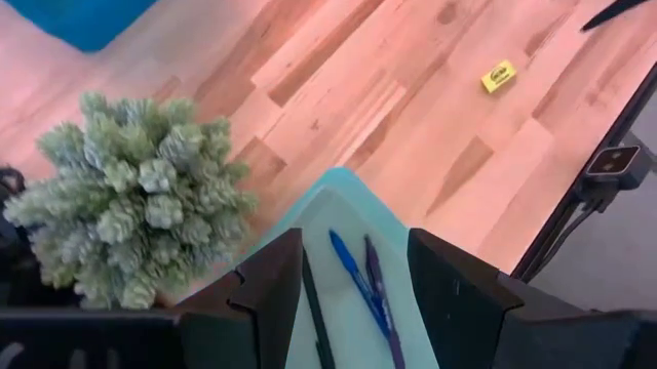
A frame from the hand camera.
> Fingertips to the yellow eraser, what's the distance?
0.382 meters in a straight line.
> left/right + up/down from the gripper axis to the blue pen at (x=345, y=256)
Aligning the claw with the blue pen at (x=345, y=256) in the tool frame takes 0.004 meters to the right and 0.130 meters down.
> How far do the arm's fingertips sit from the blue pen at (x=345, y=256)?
Something like 0.241 meters.
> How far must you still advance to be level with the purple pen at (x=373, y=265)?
Around 0.204 meters to go.
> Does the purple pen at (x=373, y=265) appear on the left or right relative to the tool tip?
I'm going with right.
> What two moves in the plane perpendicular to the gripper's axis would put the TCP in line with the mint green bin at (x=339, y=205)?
You'd move 0.002 meters to the left and 0.083 meters down.
